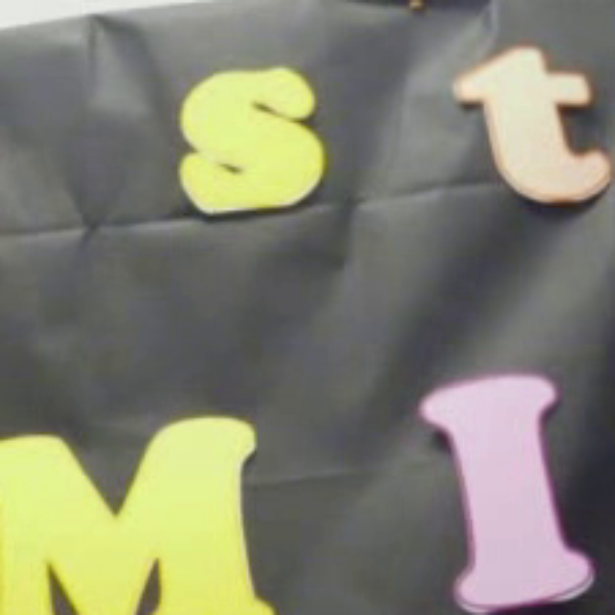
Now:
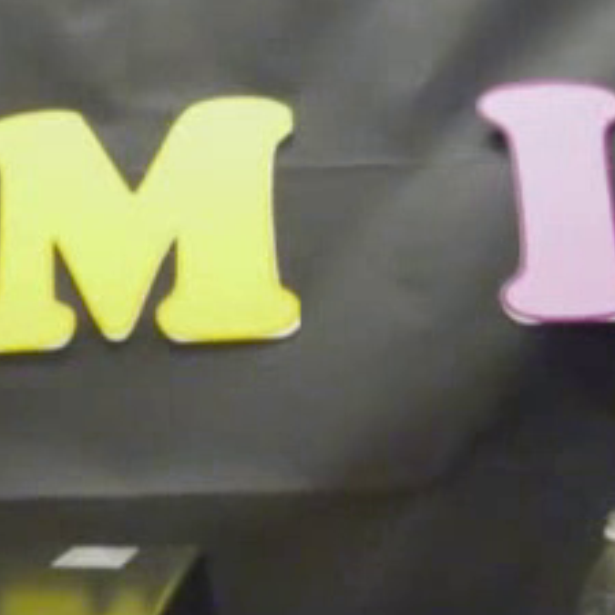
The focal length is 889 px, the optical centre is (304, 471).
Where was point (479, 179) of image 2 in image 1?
[428, 480]
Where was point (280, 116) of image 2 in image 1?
[242, 434]
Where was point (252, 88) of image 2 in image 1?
[215, 407]
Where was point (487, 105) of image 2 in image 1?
[430, 408]
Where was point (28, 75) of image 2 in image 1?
[11, 396]
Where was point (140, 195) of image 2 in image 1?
[123, 519]
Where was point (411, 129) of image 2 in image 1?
[362, 437]
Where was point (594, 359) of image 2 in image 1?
out of view
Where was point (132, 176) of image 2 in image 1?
[114, 500]
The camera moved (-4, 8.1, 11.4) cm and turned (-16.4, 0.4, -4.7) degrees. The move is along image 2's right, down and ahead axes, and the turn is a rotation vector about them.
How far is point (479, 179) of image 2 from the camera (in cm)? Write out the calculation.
Match in image 1: (428, 480)
Lens distortion: too large to triangulate
Estimated depth ≈ 91.3 cm
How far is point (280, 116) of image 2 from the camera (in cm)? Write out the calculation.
Match in image 1: (242, 434)
Lens distortion: too large to triangulate
Estimated depth ≈ 93.6 cm
